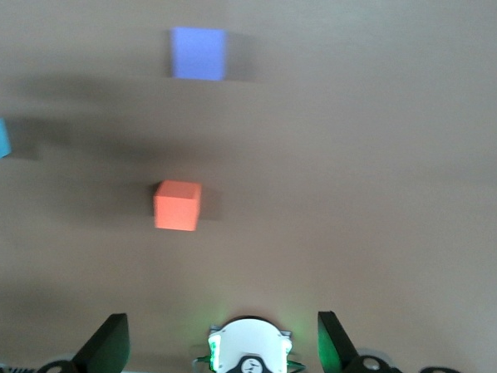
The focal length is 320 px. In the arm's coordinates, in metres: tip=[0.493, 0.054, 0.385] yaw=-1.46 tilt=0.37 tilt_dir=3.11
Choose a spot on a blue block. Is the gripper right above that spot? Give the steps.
Blue block: at (199, 49)
Where the gripper would land: (248, 124)
Error right in the picture ≈ -0.060 m
Error up in the picture ≈ 0.111 m
Picture right, in the arm's axes = (cos(yaw), sin(yaw)) = (cos(-1.46), sin(-1.46)) = (0.111, -0.994)
Picture up, in the arm's axes = (-sin(yaw), cos(yaw)) = (0.994, 0.111)
Move = error right · picture right + error up · picture up = -0.060 · (0.111, -0.994) + 0.111 · (0.994, 0.111) = (0.104, 0.072) m
New position = tip + move = (0.493, 0.054) + (0.104, 0.072) = (0.597, 0.126) m
Distance to move = √(0.104² + 0.072²) = 0.126 m
Lined up (within 0.02 m)? 0.126 ≥ 0.02, so no
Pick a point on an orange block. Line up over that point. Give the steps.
Orange block: at (177, 198)
Where the gripper would land: (248, 124)
Error right in the picture ≈ -0.111 m
Error up in the picture ≈ -0.106 m
Picture right, in the arm's axes = (cos(yaw), sin(yaw)) = (cos(-1.46), sin(-1.46)) = (0.111, -0.994)
Picture up, in the arm's axes = (-sin(yaw), cos(yaw)) = (0.994, 0.111)
Move = error right · picture right + error up · picture up = -0.111 · (0.111, -0.994) + (-0.106) · (0.994, 0.111) = (-0.118, 0.099) m
New position = tip + move = (0.493, 0.054) + (-0.118, 0.099) = (0.375, 0.153) m
Distance to move = √((-0.118)² + 0.099²) = 0.154 m
Lined up before the move (within 0.02 m)? 0.154 ≥ 0.02, so no
